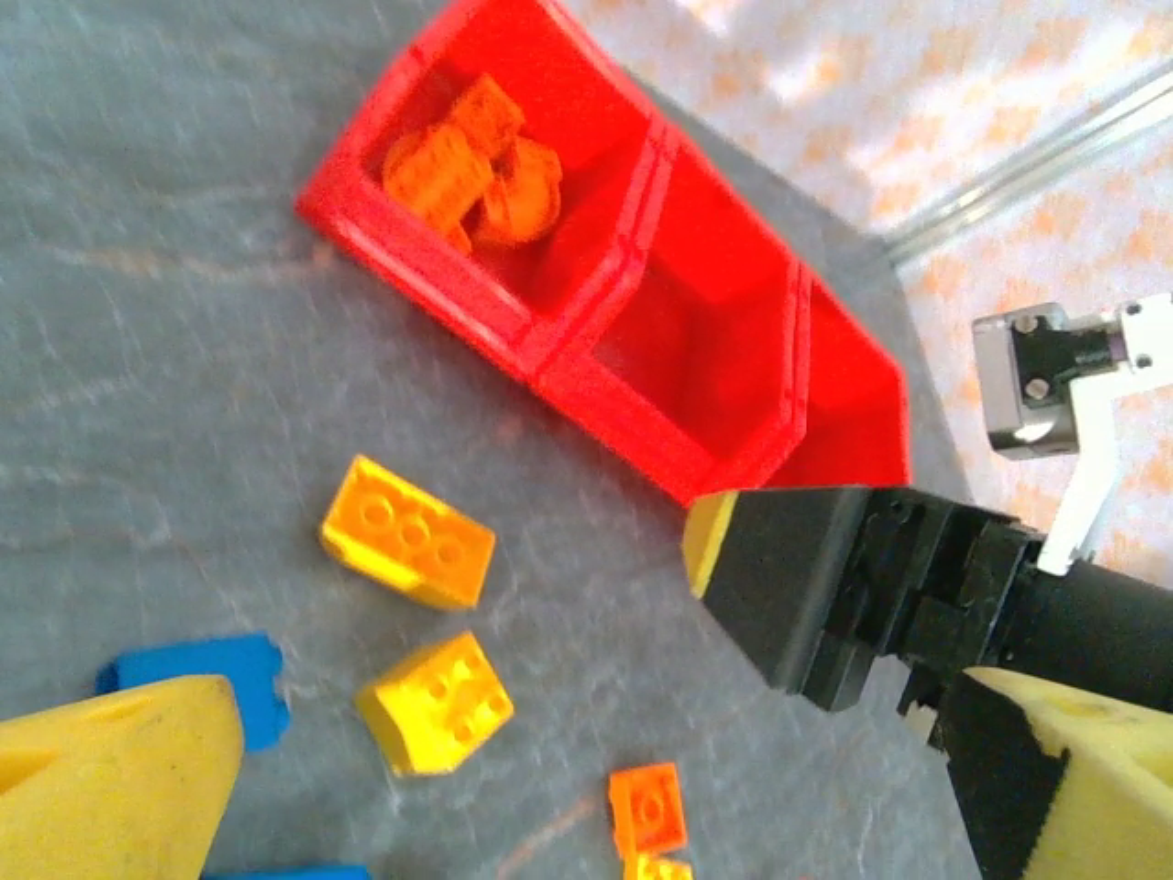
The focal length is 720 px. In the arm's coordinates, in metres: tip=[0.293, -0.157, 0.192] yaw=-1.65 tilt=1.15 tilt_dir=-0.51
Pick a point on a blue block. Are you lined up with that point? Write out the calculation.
Blue block: at (246, 660)
Spot straight below the gripper: (182, 790)
Gap right in the image ≈ 0.001 m
Gap up in the image ≈ 0.031 m
Image right, in the arm's axes = (cos(yaw), sin(yaw)) = (cos(-1.65), sin(-1.65)) = (-0.079, -0.997)
Image up, in the arm's axes = (-sin(yaw), cos(yaw)) = (0.997, -0.079)
Move = gap right × image right + gap up × image up = 0.001 × (-0.079, -0.997) + 0.031 × (0.997, -0.079) = (0.031, -0.003) m
New position = tip + move = (0.293, -0.157) + (0.031, -0.003) = (0.324, -0.160) m
Length of the move = √(0.031² + (-0.003)²) = 0.031 m
Lined up (within 0.02 m)? 0.031 ≥ 0.02, so no
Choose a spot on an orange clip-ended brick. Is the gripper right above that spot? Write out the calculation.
Orange clip-ended brick: at (646, 792)
Spot straight below the gripper: (182, 790)
Gap right in the image ≈ 0.180 m
Gap up in the image ≈ 0.007 m
Image right, in the arm's axes = (cos(yaw), sin(yaw)) = (cos(-1.65), sin(-1.65)) = (-0.079, -0.997)
Image up, in the arm's axes = (-sin(yaw), cos(yaw)) = (0.997, -0.079)
Move = gap right × image right + gap up × image up = 0.180 × (-0.079, -0.997) + 0.007 × (0.997, -0.079) = (-0.007, -0.180) m
New position = tip + move = (0.293, -0.157) + (-0.007, -0.180) = (0.286, -0.337) m
Length of the move = √((-0.007)² + (-0.180)²) = 0.180 m
Lined up (within 0.02 m)? 0.180 ≥ 0.02, so no
